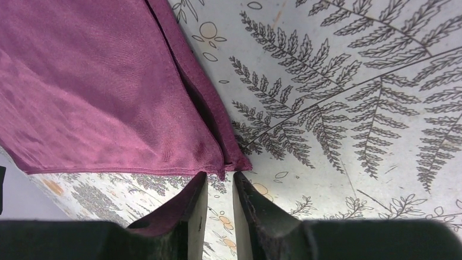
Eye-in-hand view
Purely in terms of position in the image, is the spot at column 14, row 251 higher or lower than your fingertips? The spot at column 14, row 251 is lower in the image.
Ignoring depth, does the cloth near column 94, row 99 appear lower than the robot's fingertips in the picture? No.
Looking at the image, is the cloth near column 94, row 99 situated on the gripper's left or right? That's left.
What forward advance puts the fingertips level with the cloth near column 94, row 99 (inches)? 2.0 inches along the approach axis.
